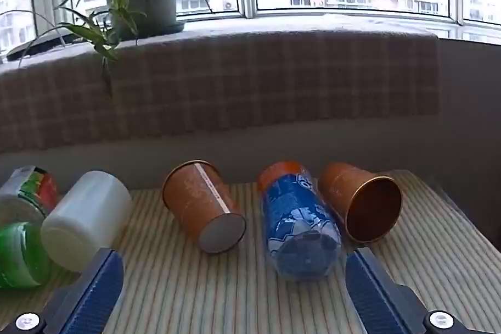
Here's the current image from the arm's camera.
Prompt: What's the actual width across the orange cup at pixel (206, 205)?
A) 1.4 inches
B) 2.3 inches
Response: B)

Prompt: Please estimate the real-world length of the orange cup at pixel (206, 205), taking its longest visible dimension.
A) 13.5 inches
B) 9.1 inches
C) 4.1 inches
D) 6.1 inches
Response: C)

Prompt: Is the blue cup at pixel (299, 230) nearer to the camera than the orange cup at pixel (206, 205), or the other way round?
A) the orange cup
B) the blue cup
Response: B)

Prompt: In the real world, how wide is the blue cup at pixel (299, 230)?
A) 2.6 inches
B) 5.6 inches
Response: A)

